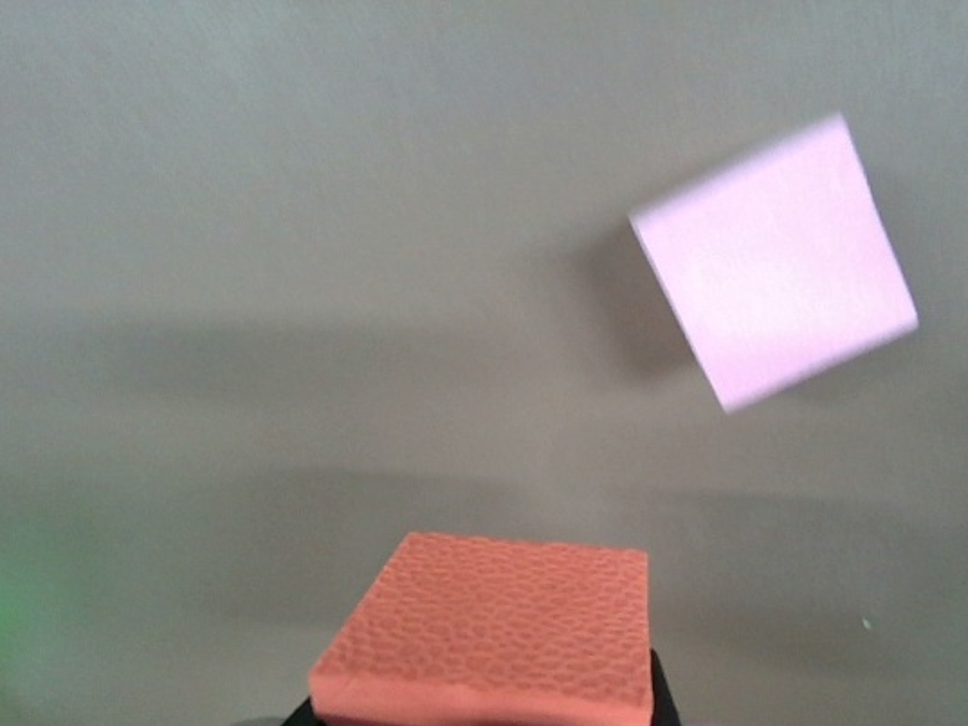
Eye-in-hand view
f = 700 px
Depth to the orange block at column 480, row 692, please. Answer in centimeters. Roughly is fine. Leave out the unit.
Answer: 11
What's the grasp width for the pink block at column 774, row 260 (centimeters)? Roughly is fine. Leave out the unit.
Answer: 6
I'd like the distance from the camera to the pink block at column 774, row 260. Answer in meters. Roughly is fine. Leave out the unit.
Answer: 0.19
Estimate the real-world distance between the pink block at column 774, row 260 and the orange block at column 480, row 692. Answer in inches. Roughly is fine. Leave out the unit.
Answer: 5
